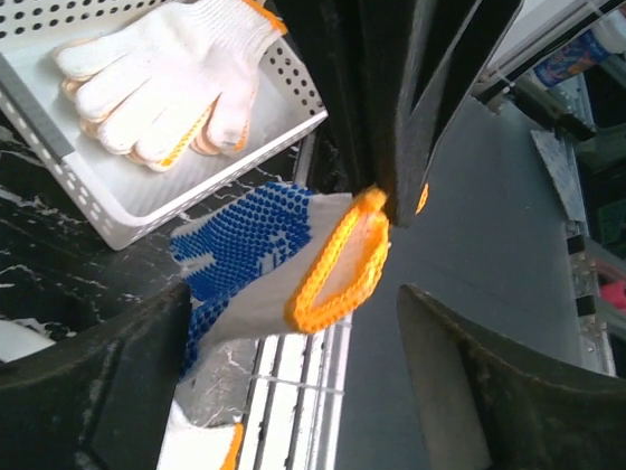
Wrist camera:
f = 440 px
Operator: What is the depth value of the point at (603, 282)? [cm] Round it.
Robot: Roughly 78 cm
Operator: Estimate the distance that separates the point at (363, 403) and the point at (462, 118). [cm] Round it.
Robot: Roughly 50 cm
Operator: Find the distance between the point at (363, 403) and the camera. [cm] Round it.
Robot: Roughly 42 cm
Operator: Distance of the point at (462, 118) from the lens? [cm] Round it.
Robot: Roughly 72 cm
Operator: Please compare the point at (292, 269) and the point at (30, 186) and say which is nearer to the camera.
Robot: The point at (292, 269)
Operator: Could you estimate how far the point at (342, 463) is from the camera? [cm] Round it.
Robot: Roughly 39 cm
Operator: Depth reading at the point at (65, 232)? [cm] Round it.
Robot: Roughly 33 cm
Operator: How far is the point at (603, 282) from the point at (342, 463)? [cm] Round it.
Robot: Roughly 63 cm
